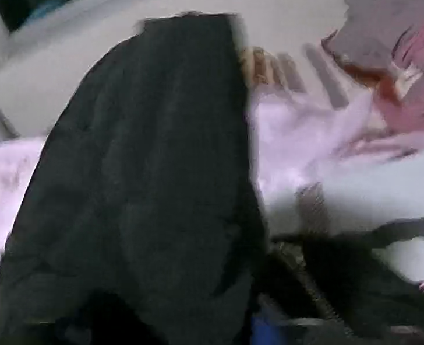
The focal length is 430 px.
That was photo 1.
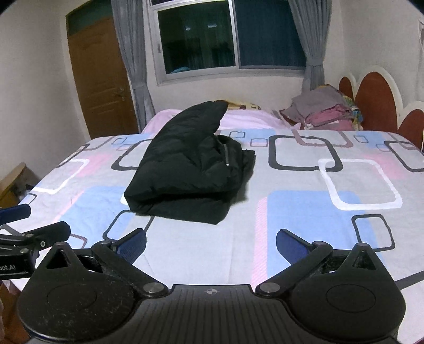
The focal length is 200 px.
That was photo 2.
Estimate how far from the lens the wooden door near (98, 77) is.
1.79 m.

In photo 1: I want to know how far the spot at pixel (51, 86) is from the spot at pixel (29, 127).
0.23 m.

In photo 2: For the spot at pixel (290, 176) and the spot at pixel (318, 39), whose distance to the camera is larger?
The spot at pixel (318, 39).

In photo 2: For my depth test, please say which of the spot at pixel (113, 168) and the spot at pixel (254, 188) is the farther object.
The spot at pixel (113, 168).

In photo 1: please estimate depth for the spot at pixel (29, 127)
1.80 m.

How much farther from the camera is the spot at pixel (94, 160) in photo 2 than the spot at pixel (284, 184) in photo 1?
0.09 m.

